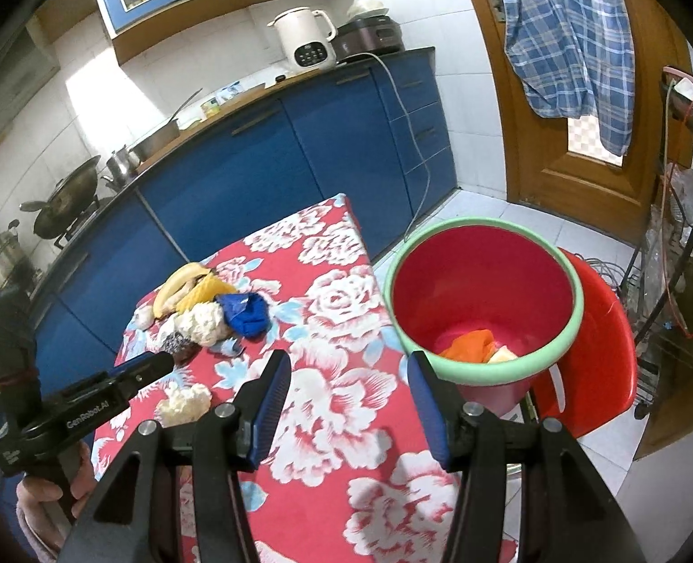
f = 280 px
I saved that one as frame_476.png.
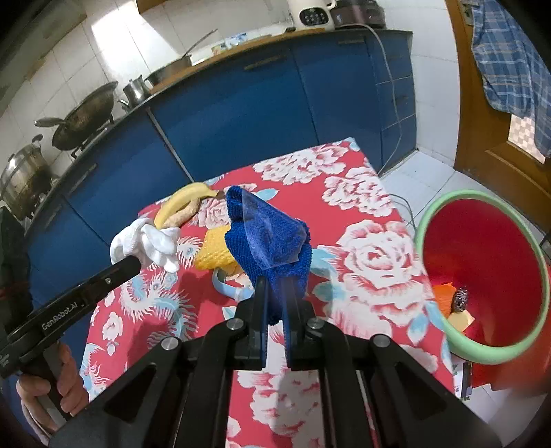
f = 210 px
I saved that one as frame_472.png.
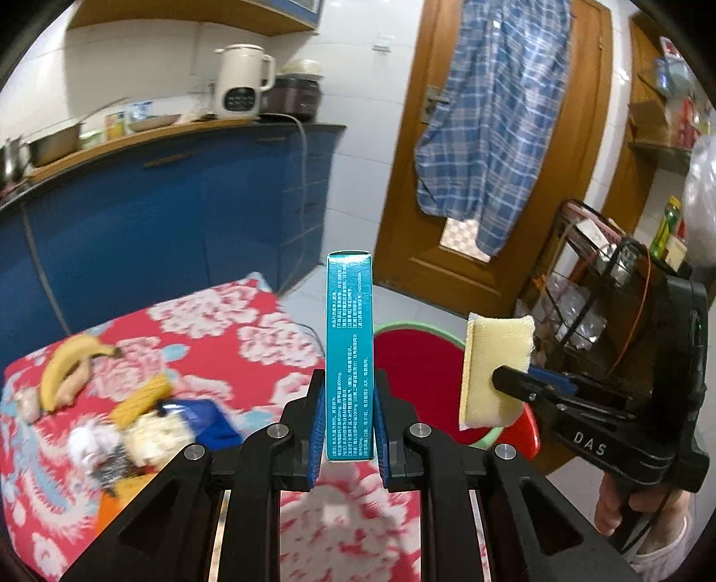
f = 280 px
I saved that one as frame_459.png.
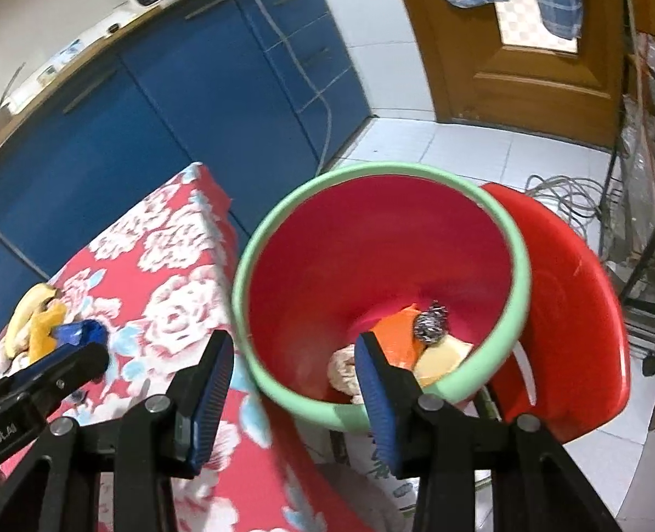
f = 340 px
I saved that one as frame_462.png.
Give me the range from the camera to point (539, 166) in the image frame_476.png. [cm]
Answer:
90.8
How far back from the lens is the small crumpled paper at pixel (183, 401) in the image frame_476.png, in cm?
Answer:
23.1
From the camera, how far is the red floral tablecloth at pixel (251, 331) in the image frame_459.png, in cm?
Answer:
36.8
